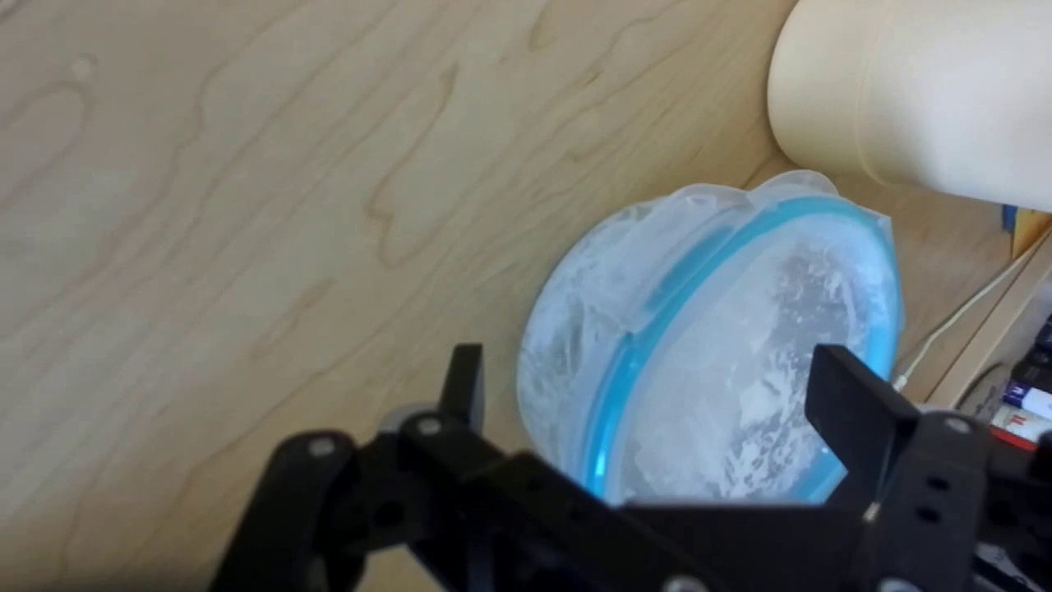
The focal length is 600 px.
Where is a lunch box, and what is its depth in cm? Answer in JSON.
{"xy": [724, 328], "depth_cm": 21.0}
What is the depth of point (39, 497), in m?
0.180
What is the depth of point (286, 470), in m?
0.101
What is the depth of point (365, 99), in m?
0.191
